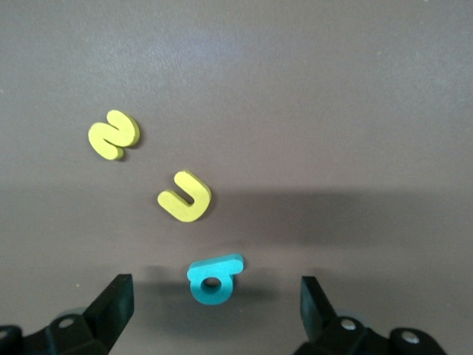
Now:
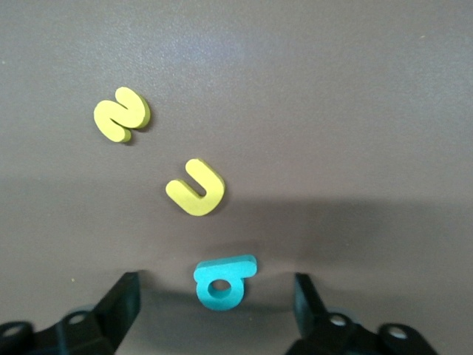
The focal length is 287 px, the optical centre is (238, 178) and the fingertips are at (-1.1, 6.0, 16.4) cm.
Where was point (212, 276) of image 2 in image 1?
[203, 275]
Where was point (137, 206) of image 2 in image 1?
[132, 216]
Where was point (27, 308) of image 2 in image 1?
[27, 308]
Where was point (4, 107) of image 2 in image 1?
[4, 132]
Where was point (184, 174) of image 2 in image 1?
[173, 185]
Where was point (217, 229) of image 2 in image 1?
[207, 232]
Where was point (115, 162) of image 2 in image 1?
[110, 177]
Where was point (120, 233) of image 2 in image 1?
[117, 240]
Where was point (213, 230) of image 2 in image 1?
[203, 233]
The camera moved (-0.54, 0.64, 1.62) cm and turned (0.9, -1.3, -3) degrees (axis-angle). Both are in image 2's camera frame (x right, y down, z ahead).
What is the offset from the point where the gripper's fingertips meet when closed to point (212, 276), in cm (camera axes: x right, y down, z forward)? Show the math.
Same point in image 1: (203, 275)
Lens distortion: small
Corrected for the turn = (203, 275) rotated by (-0.9, 1.3, 3) degrees = (204, 278)
Disparity in x = 204 - 212 = -8 px, too small to triangulate
Depth by eye: about 14.3 cm
Right of the camera = (x - centre x) * depth / focal length = (212 - 238) * 14.3 / 287 = -1.3 cm
Down from the camera = (y - centre y) * depth / focal length = (276 - 178) * 14.3 / 287 = 4.9 cm
Offset = (right, down, depth) - fingertips = (-1.3, 4.9, 14.3) - (-1.1, 6.0, 16.4) = (-0.2, -1.1, -2.1) cm
Between the fingers? maybe
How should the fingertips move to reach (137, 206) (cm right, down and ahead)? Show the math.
Same point in image 1: (132, 216)
Lens distortion: small
Corrected for the turn = (132, 216) rotated by (-0.9, 1.3, 3) degrees = (137, 215)
Disparity in y = 215 - 206 = 9 px, too small to triangulate
Depth by eye: about 14.8 cm
Right of the camera = (x - centre x) * depth / focal length = (137 - 238) * 14.8 / 287 = -5.2 cm
Down from the camera = (y - centre y) * depth / focal length = (206 - 178) * 14.8 / 287 = 1.4 cm
Offset = (right, down, depth) - fingertips = (-5.2, 1.4, 14.8) - (-1.1, 6.0, 16.4) = (-4.1, -4.6, -1.6) cm
Between the fingers? no
